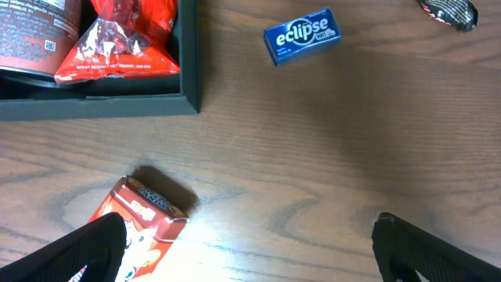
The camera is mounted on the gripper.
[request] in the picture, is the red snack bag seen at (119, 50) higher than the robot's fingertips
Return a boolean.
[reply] true
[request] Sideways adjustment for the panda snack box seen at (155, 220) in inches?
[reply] 3.3 inches to the left
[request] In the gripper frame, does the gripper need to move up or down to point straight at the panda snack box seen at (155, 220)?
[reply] down
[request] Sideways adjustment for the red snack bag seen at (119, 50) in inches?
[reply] 4.6 inches to the left
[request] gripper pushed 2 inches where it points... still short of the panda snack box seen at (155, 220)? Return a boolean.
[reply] true
